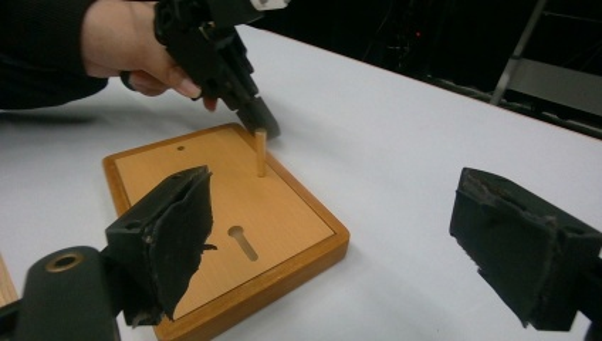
Let me know the depth of the short wooden peg. No need to be exact.
Answer:
I'd estimate 233 millimeters.
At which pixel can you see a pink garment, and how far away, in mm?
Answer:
There isn't a pink garment in this view.
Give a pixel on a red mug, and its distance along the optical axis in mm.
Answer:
No red mug in view, so I can't say.
